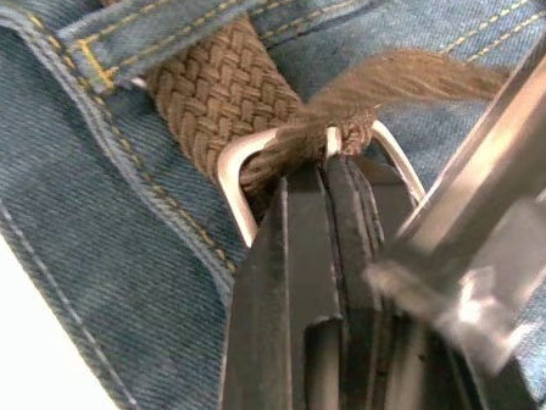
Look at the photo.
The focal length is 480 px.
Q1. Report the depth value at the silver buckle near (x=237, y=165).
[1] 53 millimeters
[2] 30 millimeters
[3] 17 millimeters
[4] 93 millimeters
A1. [4]

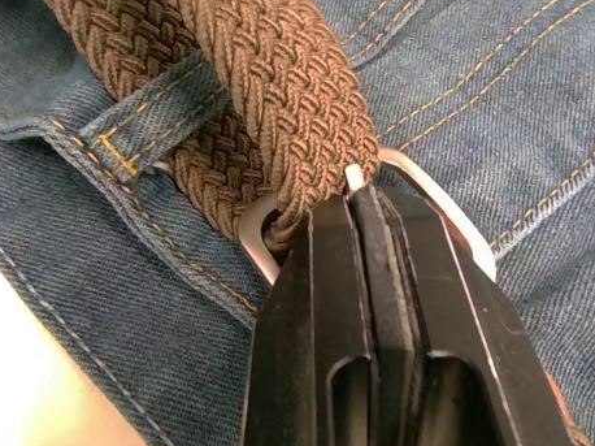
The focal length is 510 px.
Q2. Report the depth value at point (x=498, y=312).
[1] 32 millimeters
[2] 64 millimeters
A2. [2]

